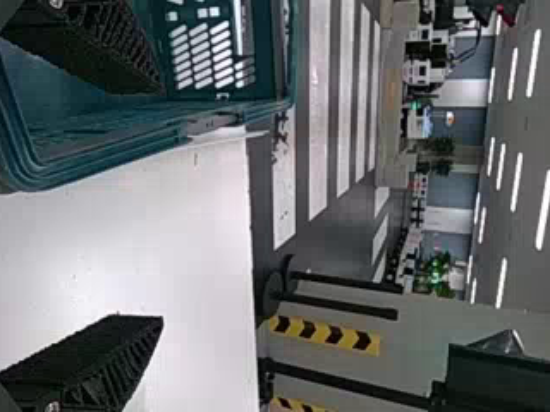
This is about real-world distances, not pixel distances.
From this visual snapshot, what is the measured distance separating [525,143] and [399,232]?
17.656 feet

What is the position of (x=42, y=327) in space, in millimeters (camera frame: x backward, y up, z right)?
(-340, -106, -202)

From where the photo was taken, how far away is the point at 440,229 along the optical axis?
45.185 feet

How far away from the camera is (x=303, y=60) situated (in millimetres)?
2853

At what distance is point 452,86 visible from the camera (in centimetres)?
1280.6

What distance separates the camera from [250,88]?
1.332 ft

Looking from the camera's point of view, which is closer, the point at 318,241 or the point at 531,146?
the point at 318,241

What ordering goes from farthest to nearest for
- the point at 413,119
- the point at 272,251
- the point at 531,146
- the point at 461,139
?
the point at 461,139, the point at 413,119, the point at 531,146, the point at 272,251

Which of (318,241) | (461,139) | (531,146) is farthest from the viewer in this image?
(461,139)

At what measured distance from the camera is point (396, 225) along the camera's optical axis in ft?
35.655

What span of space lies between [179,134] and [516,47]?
11063 millimetres

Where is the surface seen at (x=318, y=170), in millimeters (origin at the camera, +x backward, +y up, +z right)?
(-3476, 331, 417)

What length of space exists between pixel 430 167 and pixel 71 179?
14757mm

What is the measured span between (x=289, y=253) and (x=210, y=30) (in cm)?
263.9

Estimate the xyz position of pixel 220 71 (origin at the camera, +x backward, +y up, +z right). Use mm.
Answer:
(-411, 148, -58)

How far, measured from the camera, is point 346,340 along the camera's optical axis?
2.427 meters

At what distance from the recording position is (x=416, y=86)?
9.365m

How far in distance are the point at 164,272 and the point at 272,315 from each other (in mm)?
2299

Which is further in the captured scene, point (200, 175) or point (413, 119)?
point (413, 119)

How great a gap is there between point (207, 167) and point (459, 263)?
48.548 ft

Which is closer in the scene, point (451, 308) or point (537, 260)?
point (451, 308)

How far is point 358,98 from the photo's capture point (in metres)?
4.658

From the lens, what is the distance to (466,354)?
1.508m
